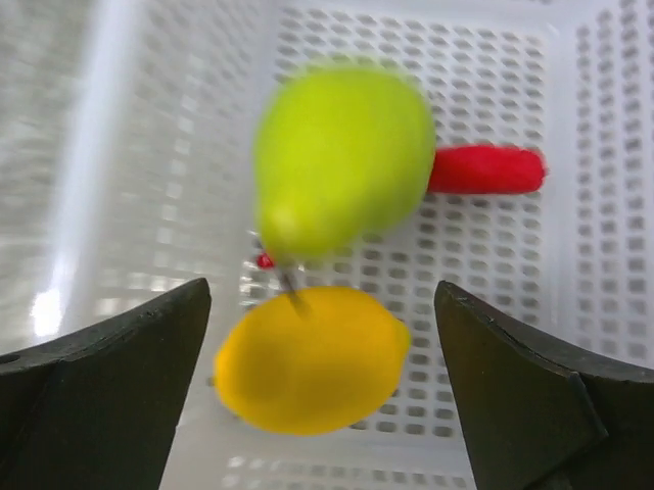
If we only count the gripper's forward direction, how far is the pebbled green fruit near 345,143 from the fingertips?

2.1in

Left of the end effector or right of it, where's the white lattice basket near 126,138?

left

